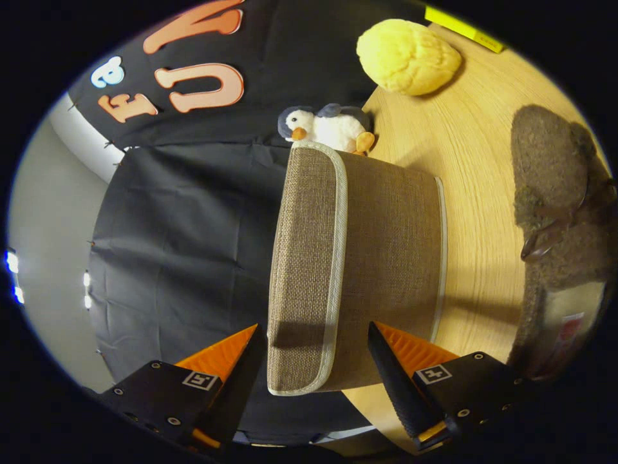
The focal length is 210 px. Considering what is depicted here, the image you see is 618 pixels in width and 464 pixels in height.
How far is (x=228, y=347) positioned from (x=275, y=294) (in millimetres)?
55

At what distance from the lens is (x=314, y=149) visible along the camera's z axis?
16.5 cm

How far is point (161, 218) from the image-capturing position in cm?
86.8

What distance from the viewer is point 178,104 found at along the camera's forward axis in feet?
1.90

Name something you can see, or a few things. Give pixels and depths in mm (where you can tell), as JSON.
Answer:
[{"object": "storage box", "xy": [385, 270], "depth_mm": 176}, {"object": "fuzzy brown shoe", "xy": [560, 205]}, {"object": "wooden table", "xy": [476, 162], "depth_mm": 159}]

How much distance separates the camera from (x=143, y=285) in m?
0.78

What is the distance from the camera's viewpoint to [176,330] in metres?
0.74

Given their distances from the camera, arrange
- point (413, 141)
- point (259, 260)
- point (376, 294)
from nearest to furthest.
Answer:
1. point (376, 294)
2. point (413, 141)
3. point (259, 260)

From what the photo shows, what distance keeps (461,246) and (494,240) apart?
0.04 m

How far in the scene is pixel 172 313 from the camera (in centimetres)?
76.3

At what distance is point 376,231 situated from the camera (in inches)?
7.12

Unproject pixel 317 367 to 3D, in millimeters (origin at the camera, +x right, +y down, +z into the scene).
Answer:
(6, 120, 131)

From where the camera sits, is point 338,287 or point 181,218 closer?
point 338,287

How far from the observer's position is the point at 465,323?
149mm

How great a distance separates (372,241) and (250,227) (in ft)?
2.57

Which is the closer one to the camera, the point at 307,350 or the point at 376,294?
the point at 307,350

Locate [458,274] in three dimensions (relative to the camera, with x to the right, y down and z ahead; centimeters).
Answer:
(15.5, 4.9, 17.6)

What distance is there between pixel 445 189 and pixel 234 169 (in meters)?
0.93
